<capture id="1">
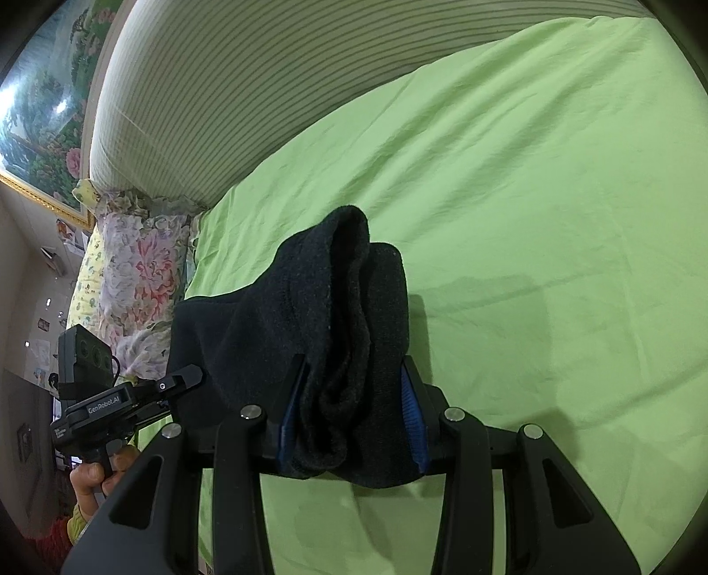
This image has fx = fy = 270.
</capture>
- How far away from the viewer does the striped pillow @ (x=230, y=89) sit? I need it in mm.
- About 229 mm
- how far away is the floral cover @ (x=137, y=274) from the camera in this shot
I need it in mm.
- About 408 mm
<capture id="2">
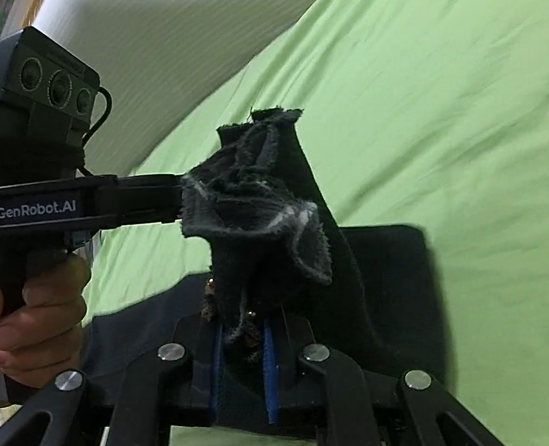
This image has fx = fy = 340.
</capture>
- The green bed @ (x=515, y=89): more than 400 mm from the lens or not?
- No
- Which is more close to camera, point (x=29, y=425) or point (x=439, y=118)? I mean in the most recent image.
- Point (x=29, y=425)
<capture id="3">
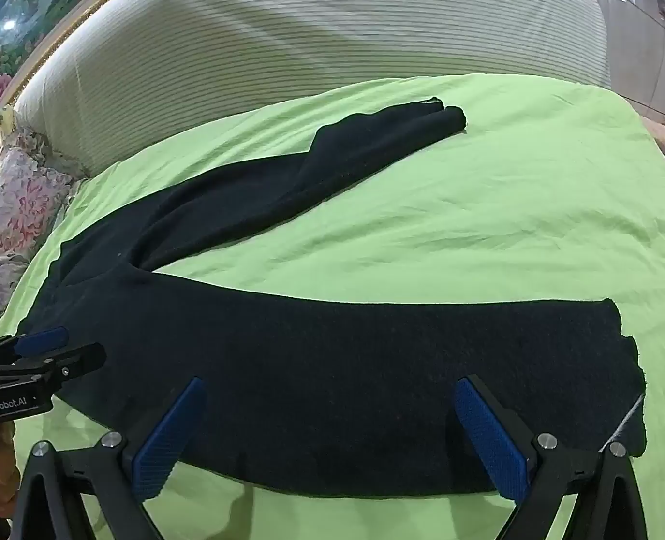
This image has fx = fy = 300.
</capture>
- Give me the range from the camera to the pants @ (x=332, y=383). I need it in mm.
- About 159 mm
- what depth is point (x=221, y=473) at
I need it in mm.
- About 138 mm
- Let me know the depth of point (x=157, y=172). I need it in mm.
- About 384 mm
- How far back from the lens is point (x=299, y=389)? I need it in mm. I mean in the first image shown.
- About 93 mm
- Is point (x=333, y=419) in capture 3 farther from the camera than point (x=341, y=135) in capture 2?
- No
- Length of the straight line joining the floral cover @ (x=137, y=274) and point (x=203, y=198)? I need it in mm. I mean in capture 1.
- About 203 mm
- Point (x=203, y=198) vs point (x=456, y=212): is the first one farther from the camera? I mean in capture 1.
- Yes
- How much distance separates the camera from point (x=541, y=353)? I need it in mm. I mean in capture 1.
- About 120 mm
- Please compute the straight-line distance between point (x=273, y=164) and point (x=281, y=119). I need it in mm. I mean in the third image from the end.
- About 62 mm
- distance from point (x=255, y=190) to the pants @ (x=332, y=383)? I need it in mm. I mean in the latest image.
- About 238 mm
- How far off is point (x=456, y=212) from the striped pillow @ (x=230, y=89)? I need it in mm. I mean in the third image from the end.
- About 292 mm
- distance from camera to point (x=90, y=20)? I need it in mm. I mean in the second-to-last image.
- About 415 mm
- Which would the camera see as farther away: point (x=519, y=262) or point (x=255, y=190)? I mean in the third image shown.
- Point (x=255, y=190)
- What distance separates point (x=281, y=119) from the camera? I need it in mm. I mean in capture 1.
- About 284 mm
